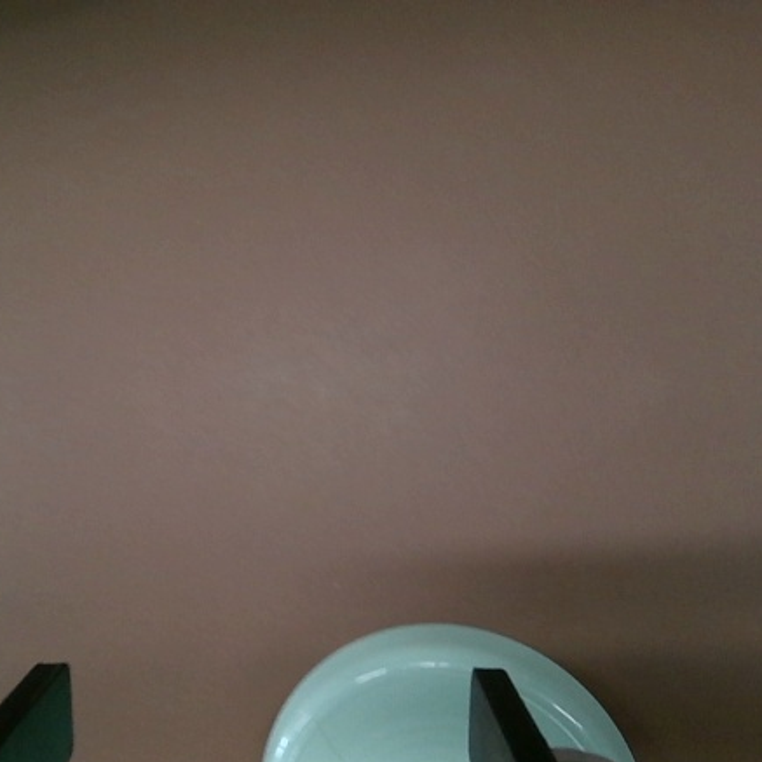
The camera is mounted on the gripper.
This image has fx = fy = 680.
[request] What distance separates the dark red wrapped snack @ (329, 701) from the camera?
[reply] Not in the image
